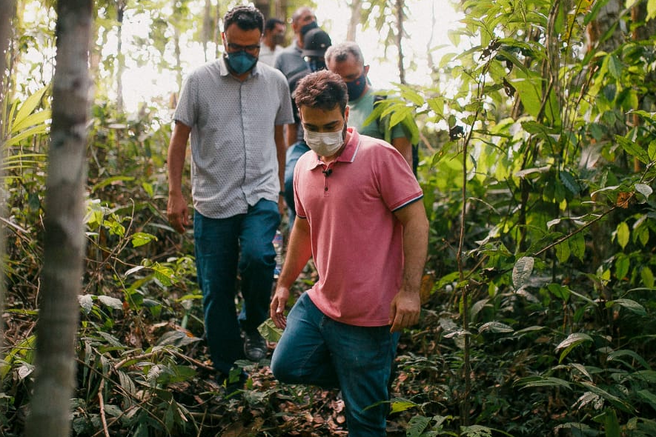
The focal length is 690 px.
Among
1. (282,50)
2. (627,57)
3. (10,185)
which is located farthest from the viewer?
(282,50)

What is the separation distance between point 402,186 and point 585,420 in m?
1.57

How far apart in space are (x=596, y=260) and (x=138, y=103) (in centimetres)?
622

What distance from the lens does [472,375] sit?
4.11m

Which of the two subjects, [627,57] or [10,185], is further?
[10,185]

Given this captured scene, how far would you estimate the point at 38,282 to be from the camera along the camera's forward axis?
4.36m

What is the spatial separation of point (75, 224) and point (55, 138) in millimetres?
187

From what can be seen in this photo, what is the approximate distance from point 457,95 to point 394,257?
0.98 meters

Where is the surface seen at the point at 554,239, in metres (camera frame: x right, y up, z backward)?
(1.08, -0.10, -3.29)

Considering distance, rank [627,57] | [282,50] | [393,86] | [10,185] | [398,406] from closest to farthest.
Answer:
[398,406] < [393,86] < [627,57] < [10,185] < [282,50]

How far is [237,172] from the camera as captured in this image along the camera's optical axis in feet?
14.3

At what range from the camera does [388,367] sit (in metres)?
3.11

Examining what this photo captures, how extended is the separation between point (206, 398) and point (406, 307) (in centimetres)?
185

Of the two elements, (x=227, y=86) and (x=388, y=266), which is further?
(x=227, y=86)

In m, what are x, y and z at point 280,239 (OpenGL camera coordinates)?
(-0.45, -0.20, -6.58)

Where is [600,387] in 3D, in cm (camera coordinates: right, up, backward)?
(120, -75, -309)

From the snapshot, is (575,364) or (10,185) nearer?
(575,364)

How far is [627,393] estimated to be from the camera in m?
3.07

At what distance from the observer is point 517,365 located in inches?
149

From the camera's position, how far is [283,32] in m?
7.79

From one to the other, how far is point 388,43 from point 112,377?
6150 mm

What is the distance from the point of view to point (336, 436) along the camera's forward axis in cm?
402

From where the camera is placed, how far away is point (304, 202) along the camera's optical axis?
3248mm
